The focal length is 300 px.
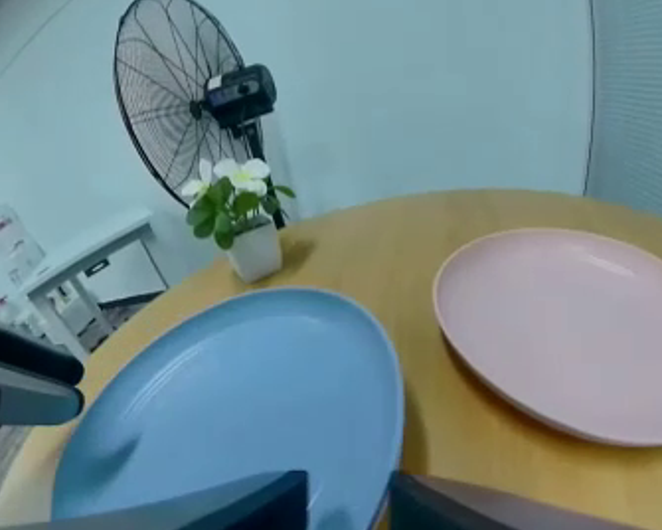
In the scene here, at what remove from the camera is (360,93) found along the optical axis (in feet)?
4.200

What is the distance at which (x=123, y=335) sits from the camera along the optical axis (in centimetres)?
35.5

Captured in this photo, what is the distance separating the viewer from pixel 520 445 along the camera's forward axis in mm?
132

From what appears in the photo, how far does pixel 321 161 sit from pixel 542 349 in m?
1.440

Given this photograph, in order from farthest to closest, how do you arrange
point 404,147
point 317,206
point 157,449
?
point 317,206 > point 404,147 > point 157,449

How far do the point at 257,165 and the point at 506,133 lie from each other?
3.959 feet

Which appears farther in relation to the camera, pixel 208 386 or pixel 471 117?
pixel 471 117

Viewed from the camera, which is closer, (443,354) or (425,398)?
(425,398)

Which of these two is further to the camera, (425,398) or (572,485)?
(425,398)

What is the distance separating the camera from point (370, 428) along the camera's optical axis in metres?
0.131

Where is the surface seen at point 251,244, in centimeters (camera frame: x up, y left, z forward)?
(2.6, 9.3, 35.4)

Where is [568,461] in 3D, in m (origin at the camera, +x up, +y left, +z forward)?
(-0.104, -0.134, 0.114)

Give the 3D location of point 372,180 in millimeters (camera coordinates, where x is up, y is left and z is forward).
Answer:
(412, -198, 1460)

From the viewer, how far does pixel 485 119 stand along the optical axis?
1138mm

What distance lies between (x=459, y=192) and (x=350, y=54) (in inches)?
40.88

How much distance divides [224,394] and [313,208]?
1497 mm

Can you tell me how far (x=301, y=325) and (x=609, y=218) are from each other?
1.569ft

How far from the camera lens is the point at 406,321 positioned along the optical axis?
0.254 meters

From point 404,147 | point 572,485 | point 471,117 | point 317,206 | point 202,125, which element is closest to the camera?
point 572,485

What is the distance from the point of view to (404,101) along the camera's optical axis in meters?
1.233

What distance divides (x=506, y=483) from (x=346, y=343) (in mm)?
123

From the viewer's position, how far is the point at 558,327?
0.199 m

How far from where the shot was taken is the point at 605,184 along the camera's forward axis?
0.908 m
